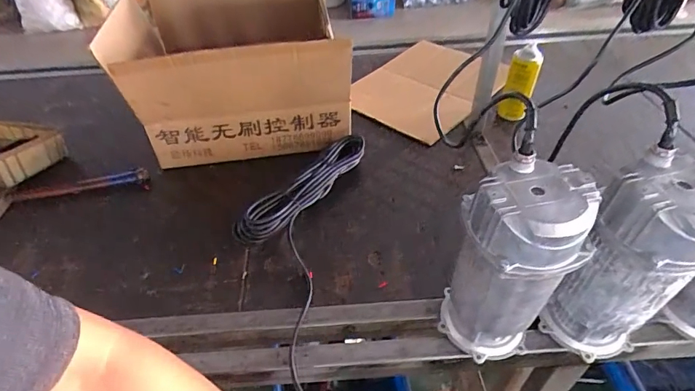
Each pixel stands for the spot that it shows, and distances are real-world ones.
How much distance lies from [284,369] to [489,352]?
1.010 feet

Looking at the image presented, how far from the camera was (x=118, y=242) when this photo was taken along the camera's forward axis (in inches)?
33.33

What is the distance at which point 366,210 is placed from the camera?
0.852 meters

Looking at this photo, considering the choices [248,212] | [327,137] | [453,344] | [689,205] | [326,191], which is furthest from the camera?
[327,137]

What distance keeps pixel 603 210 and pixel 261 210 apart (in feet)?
1.745

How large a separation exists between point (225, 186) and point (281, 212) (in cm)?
26.2

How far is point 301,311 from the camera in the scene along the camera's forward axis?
2.286ft

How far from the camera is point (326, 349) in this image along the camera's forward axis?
65.1 cm

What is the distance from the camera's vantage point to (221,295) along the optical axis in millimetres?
720

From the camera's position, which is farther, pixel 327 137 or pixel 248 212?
pixel 327 137

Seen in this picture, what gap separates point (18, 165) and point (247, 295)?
63.3 cm

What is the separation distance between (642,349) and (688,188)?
0.334 metres

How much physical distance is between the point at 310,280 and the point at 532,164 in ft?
1.366

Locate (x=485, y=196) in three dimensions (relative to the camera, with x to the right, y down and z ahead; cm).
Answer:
(14.8, 0.2, 46.3)

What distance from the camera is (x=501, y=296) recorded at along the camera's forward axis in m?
0.526

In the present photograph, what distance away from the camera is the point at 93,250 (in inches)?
32.70

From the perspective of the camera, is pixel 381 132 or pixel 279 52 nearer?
pixel 279 52

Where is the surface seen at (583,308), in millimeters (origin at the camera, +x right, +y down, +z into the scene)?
(316, 152, 584)

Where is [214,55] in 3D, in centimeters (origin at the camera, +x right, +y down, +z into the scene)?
(-24.0, -25.0, 74.8)

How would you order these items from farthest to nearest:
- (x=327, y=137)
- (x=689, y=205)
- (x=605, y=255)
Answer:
(x=327, y=137) → (x=605, y=255) → (x=689, y=205)

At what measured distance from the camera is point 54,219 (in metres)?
0.877

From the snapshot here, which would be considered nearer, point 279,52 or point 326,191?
point 279,52

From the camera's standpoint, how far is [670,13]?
2.366ft
